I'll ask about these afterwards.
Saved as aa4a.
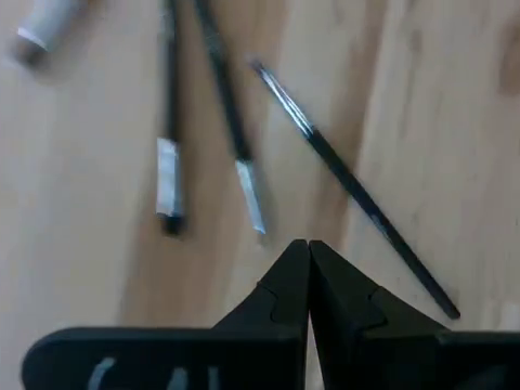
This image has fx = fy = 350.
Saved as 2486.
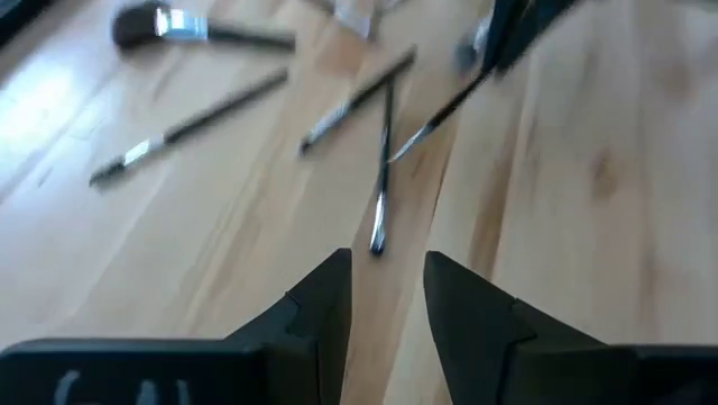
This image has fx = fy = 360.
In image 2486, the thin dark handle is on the left.
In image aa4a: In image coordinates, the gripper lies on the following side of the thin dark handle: left.
